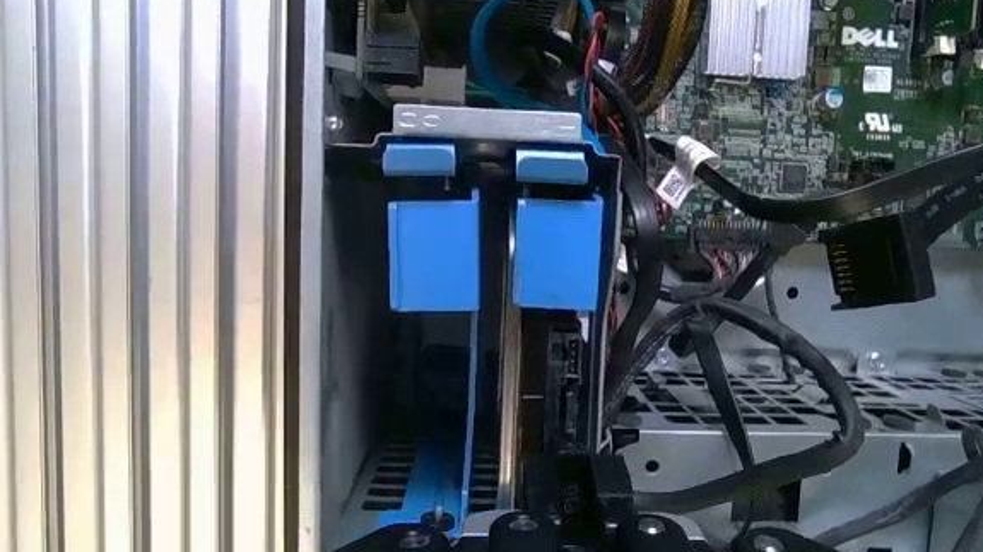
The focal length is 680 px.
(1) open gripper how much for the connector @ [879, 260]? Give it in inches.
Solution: 0.6 inches
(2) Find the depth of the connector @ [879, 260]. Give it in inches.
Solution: 4.1 inches
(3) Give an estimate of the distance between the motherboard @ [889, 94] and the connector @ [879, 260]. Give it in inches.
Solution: 9.3 inches
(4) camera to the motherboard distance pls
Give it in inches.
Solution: 11.7 inches
